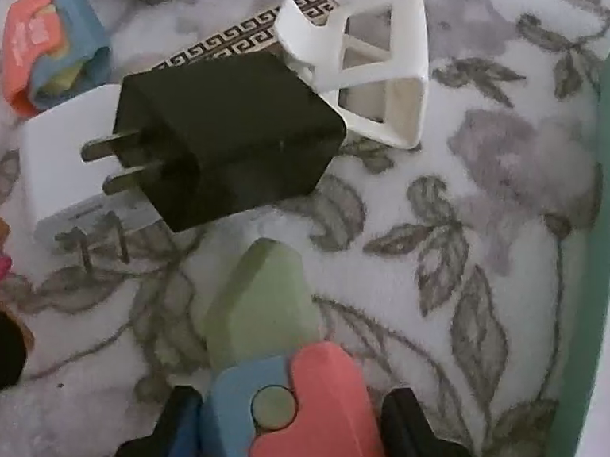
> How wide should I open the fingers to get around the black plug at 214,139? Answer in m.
0.059m
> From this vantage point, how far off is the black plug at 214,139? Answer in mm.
109mm
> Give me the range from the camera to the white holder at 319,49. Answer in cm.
14.1cm
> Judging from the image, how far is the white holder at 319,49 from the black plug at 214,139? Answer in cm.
5.7cm
